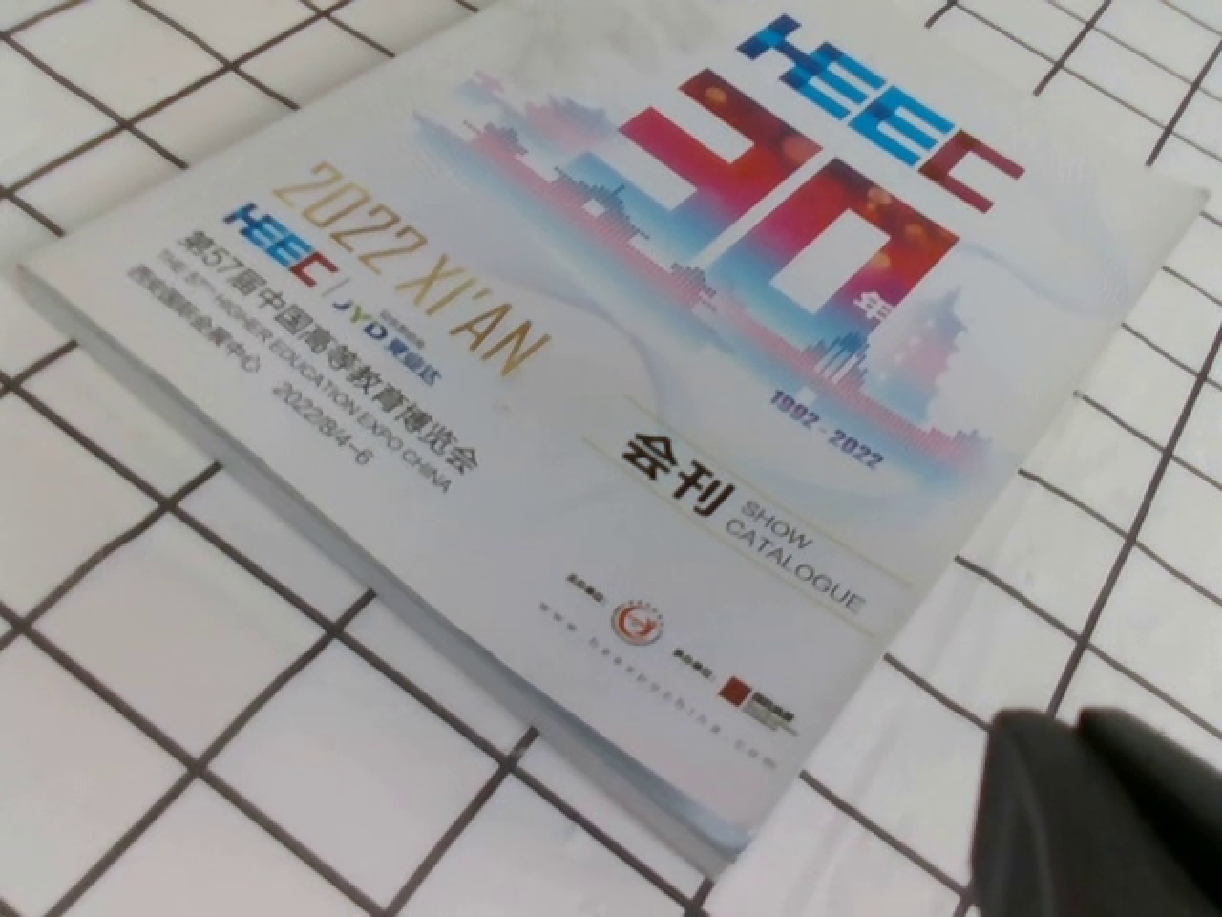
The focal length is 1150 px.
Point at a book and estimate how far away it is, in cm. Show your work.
Location: (631, 365)
Endpoints: (390, 65), (964, 542)
Size in the image = sqrt((964 - 390)**2 + (542 - 65)**2) = 746 px
Physical size ~ 20.9 cm
Depth = focal length * physical size / size in the image = 1150 * 20.9 / 746 = 32.2 cm
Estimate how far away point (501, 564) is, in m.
0.260
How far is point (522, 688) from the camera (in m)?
0.249
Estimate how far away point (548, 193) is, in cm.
32.6
